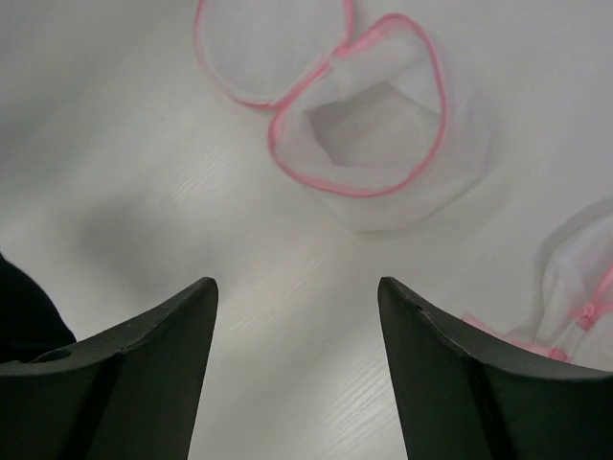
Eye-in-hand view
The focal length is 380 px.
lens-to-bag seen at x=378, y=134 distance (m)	0.360
